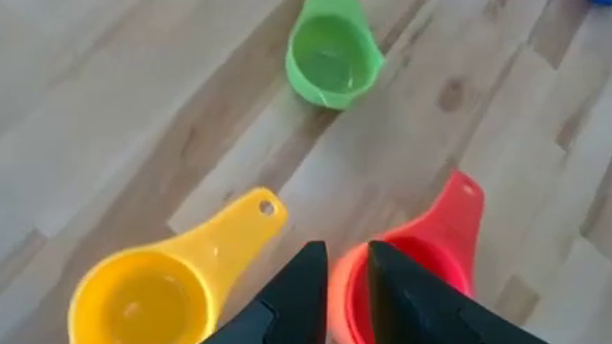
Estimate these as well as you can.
Q: Please compare the spot at pixel (607, 138) and the spot at pixel (336, 219) and say which is nearer to the camera. Answer in a sentence.
A: The spot at pixel (336, 219) is closer to the camera.
Q: Compared with the spot at pixel (81, 121), is the spot at pixel (414, 80) farther from the camera? Return a boolean.
A: true
Q: depth from camera for the spot at pixel (71, 60)
Tell me briefly.
A: Approximately 296 mm.
